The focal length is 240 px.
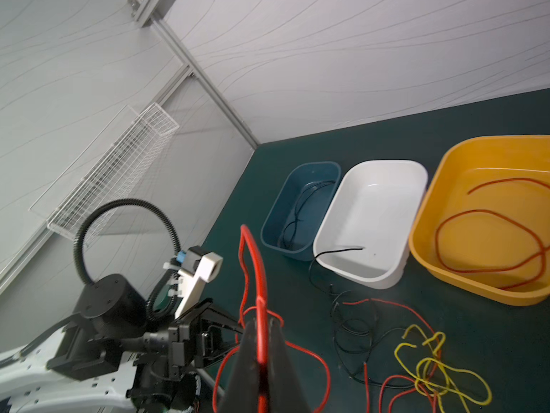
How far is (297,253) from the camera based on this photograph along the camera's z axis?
0.514 meters

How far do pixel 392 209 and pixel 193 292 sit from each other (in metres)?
0.414

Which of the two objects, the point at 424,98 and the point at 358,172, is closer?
the point at 358,172

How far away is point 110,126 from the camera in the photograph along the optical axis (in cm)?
66.7

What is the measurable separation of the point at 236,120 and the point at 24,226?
2.378ft

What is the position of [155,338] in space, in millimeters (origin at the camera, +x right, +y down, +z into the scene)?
(-163, 167, 325)

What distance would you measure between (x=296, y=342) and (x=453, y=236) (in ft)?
1.088

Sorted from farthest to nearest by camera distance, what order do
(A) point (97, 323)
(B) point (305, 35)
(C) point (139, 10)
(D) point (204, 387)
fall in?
(C) point (139, 10) > (B) point (305, 35) > (D) point (204, 387) > (A) point (97, 323)

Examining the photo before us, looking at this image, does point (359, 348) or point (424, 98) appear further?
point (424, 98)

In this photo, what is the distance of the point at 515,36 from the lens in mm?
451

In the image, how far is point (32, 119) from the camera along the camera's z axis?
55.1 cm

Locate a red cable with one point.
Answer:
(255, 264)

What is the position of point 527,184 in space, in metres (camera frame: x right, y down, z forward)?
(0.401, -0.034, 0.404)

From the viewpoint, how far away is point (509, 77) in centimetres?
50.5

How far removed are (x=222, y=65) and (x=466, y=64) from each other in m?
0.661

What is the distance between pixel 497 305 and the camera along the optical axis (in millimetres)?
352

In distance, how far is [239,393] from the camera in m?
0.062

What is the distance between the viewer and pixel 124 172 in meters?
0.694
